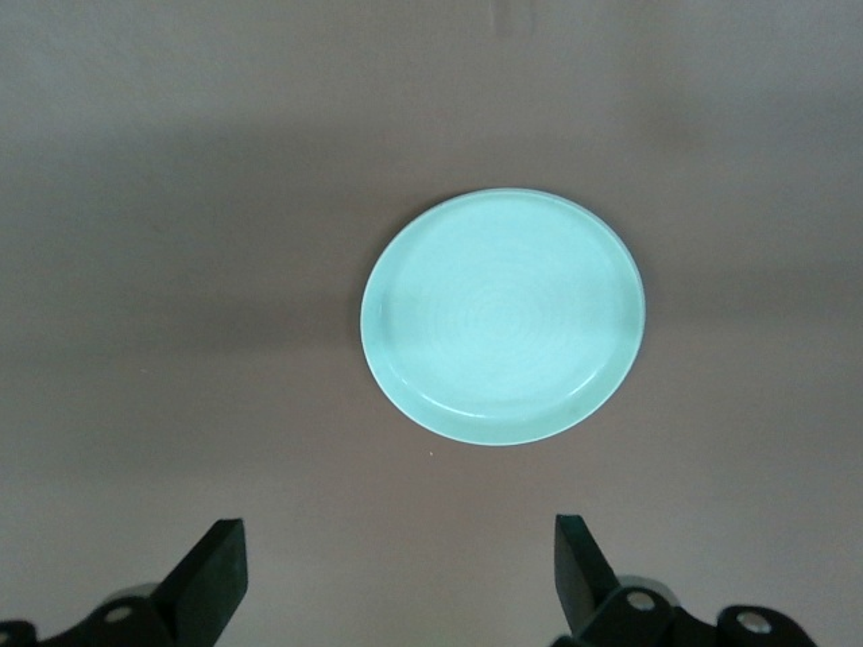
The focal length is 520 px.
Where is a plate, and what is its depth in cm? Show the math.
Location: (502, 313)
Endpoints: (360, 316), (643, 316)
Span in the image = 643 − 360 = 283 px
Physical span ≈ 18.7 cm
Distance = focal length × physical span / span in the image = 520 × 18.7 / 283 = 34.4 cm
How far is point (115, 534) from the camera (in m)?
0.449
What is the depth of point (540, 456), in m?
0.406
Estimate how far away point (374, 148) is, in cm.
30.6
